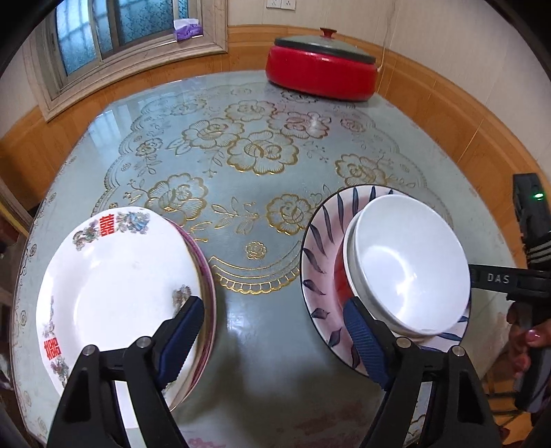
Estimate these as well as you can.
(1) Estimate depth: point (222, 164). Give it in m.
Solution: It's about 0.271m away.
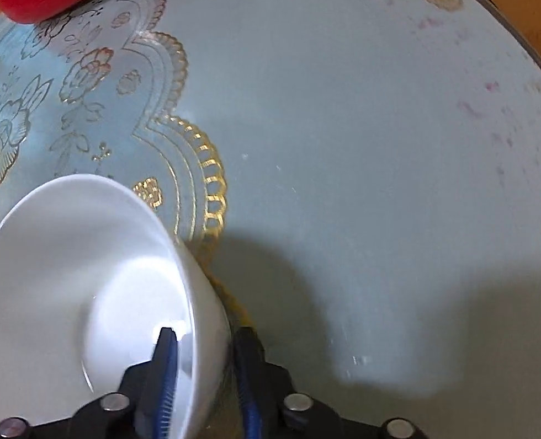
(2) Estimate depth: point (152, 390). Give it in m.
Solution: It's about 0.068m away.
